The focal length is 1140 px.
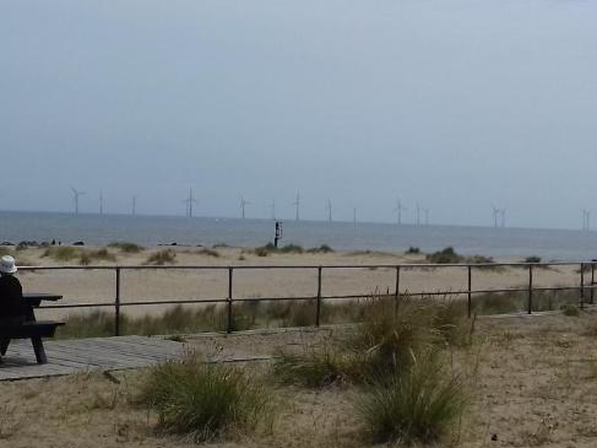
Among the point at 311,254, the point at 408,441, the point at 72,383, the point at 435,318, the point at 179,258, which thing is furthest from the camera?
the point at 311,254

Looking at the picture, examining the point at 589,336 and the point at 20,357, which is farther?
the point at 589,336

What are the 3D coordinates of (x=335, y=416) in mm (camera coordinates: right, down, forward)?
(329, 1737, 10349)

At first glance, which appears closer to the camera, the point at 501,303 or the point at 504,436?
the point at 504,436

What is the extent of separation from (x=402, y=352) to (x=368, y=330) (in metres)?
0.49

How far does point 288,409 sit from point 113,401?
1.61 metres

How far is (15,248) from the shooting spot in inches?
2370

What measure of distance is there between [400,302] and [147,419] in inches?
193

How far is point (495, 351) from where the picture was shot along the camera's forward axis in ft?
51.0

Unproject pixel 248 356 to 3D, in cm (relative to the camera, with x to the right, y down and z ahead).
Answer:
(-62, 162, 1394)

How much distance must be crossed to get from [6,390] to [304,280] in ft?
88.1

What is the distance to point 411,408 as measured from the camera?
932 cm

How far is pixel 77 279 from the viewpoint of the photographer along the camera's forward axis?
35.1 metres

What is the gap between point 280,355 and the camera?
12.8 m

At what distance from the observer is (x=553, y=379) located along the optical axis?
42.3 ft

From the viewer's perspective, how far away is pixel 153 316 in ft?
72.5

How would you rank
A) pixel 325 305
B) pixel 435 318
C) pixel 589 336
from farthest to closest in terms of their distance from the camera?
pixel 325 305
pixel 589 336
pixel 435 318

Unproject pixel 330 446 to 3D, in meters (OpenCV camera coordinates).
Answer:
(0.25, 1.74, 9.01)

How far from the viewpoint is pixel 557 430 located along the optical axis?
997 centimetres

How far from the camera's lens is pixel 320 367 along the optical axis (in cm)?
1226

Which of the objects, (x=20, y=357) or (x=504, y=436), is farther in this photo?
(x=20, y=357)

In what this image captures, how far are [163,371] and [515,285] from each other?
28008 mm

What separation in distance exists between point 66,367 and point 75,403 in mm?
1989
